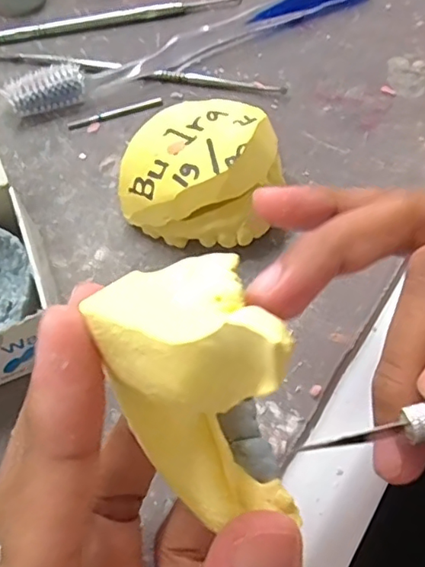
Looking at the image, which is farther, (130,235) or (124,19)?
(124,19)

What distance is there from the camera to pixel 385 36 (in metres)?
0.275

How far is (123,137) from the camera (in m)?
0.250

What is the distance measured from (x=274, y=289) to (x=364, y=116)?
15.2cm

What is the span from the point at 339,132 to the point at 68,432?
0.196m

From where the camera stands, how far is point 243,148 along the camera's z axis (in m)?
0.196

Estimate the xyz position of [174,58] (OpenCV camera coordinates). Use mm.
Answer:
(-18, -107, 267)

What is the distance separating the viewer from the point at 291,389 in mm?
192

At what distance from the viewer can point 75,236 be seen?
225 mm

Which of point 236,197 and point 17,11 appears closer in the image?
point 236,197

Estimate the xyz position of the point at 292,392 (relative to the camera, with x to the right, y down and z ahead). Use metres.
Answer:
(0.027, 0.037, 0.192)

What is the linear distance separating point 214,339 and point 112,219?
15.9cm

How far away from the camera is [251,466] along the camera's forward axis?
0.121 meters

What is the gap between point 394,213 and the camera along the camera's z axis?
142mm

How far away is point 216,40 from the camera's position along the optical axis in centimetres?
27.3

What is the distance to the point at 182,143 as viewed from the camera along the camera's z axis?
0.203 metres

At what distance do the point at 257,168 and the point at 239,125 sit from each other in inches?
0.71

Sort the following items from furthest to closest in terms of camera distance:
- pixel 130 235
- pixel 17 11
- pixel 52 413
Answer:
pixel 17 11, pixel 130 235, pixel 52 413

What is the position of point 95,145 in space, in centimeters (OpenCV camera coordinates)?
(-5.2, -6.1, 24.7)

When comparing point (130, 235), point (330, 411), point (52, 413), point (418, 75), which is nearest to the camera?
point (52, 413)

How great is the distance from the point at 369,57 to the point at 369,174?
0.072m

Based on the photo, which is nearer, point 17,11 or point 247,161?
point 247,161
